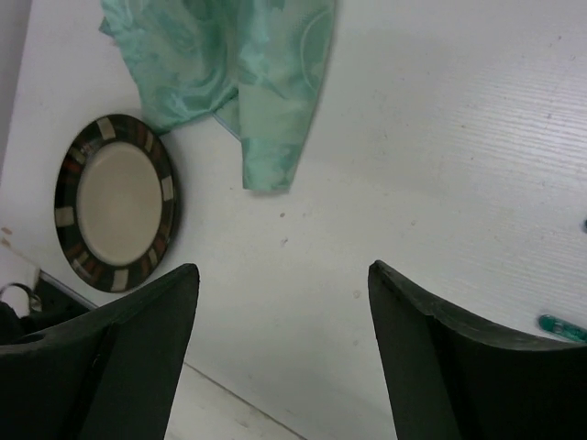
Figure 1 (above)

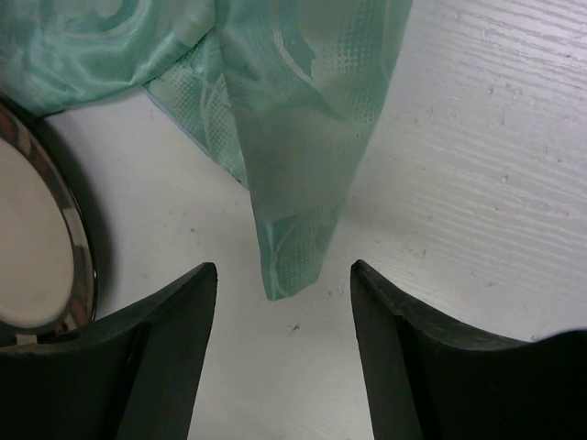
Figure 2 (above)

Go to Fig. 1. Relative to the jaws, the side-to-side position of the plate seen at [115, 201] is twenty-three centimetres left.
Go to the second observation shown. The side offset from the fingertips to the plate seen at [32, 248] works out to nineteen centimetres left.
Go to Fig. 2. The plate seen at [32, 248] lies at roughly twenty-seven centimetres from the camera.
